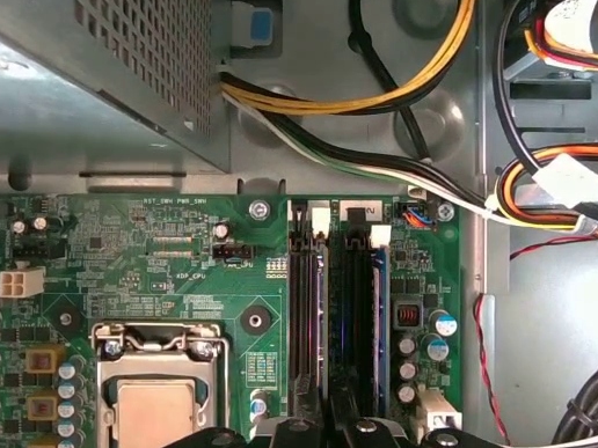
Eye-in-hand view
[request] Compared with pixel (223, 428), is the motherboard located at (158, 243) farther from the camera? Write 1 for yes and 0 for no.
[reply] 1
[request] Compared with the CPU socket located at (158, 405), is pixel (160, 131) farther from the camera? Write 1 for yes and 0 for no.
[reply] 0
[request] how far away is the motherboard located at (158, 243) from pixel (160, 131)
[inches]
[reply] 3.7 in
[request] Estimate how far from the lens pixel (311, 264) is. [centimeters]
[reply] 16.8 cm
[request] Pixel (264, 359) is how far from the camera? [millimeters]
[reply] 180 mm
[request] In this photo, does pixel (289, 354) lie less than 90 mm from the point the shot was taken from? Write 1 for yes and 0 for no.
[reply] 0
